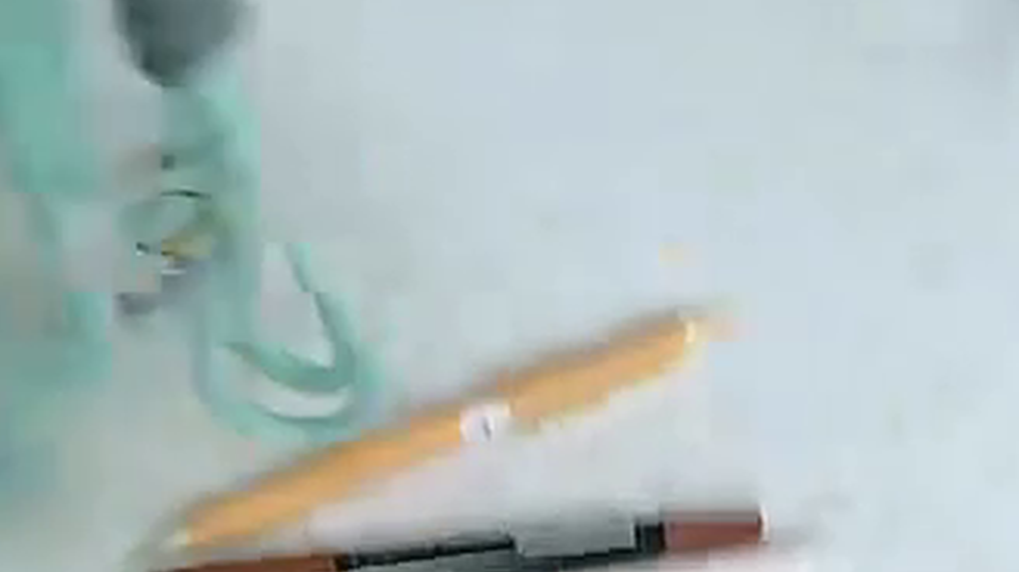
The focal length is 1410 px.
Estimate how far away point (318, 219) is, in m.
0.354
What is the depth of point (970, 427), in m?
0.378
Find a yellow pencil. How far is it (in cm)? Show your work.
Pixel: (557, 387)
Opposite edges: (178, 533), (718, 325)
Size in the image = sqrt((718 - 178)**2 + (533 - 325)**2) = 579 px
Physical size ~ 14.3 cm
Depth = focal length * physical size / size in the image = 1410 * 14.3 / 579 = 34.8 cm
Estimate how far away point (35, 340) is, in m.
0.326
